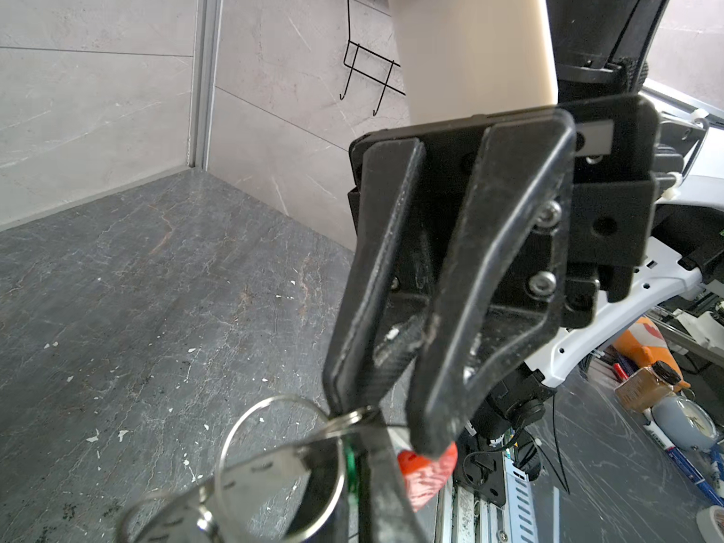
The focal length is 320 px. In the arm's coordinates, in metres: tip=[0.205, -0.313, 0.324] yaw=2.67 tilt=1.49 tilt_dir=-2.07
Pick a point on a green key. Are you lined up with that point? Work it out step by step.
Green key: pixel (349, 459)
Where the gripper would land if lowered straight down: (353, 428)
Offset right in the picture ≈ -0.006 m
Offset up in the picture ≈ -0.017 m
Picture right, in the arm's axes = (cos(yaw), sin(yaw)) = (cos(2.67), sin(2.67)) = (-0.891, 0.454)
Picture up, in the arm's axes = (-sin(yaw), cos(yaw)) = (-0.454, -0.891)
Move = offset right * picture right + offset up * picture up = -0.006 * (-0.891, 0.454) + (-0.017) * (-0.454, -0.891) = (0.013, 0.012) m
Target = tip + move = (0.205, -0.313) + (0.013, 0.012) = (0.218, -0.301) m
Distance to move = sqrt(0.013^2 + 0.012^2) = 0.018 m
Lined up (within 0.02 m)? 0.018 < 0.02, so yes
